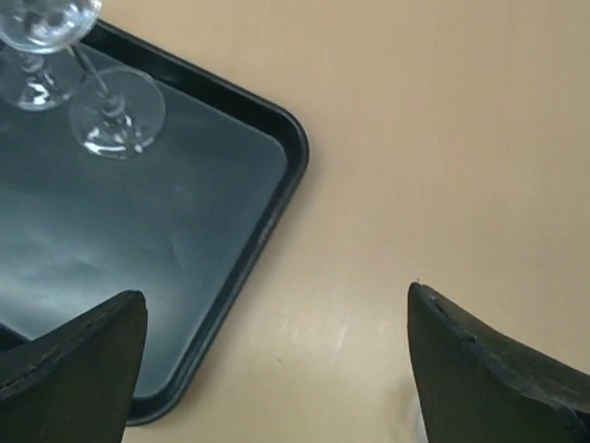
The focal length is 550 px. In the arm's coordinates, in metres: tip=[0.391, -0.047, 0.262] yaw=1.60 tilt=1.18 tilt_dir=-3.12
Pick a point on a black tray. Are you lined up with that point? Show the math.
Black tray: at (6, 231)
Going straight down, the gripper lands at: (281, 360)
Gap right in the picture ~ -0.197 m
Gap up in the picture ~ 0.090 m
Picture right, in the arm's axes = (cos(yaw), sin(yaw)) = (cos(1.60), sin(1.60)) = (-0.029, 1.000)
Picture up, in the arm's axes = (-sin(yaw), cos(yaw)) = (-1.000, -0.029)
Move = gap right * picture right + gap up * picture up = -0.197 * (-0.029, 1.000) + 0.090 * (-1.000, -0.029) = (-0.084, -0.200) m
New position = tip + move = (0.391, -0.047) + (-0.084, -0.200) = (0.307, -0.247) m
Length of the move = sqrt((-0.084)**2 + (-0.200)**2) = 0.217 m
Lined up (within 0.02 m)? 0.217 >= 0.02, so no
